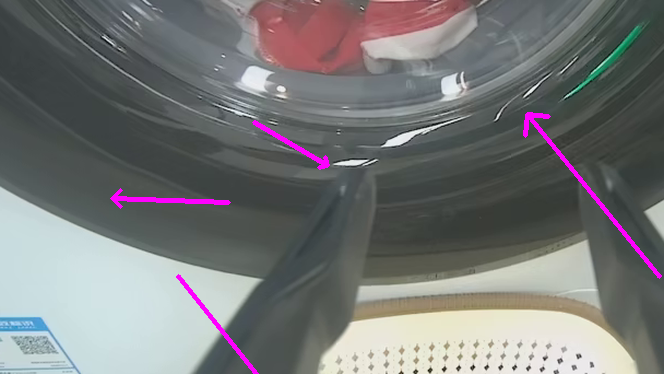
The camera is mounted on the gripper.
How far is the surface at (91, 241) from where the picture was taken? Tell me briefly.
Looks like 39.7 cm.

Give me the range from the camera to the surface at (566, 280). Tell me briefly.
The depth is 41.7 cm.

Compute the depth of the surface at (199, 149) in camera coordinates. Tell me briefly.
Close to 31.8 cm.

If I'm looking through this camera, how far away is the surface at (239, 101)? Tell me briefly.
Around 33.0 cm.

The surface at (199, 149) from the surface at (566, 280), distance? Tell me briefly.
Roughly 29.4 cm.

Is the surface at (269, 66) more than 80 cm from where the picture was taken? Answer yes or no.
No.

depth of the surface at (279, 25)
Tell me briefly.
I'd estimate 33.9 cm.

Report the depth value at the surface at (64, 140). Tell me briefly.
It's roughly 30.4 cm from the lens.

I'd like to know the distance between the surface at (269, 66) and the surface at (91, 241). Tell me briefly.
Somewhere around 16.7 cm.

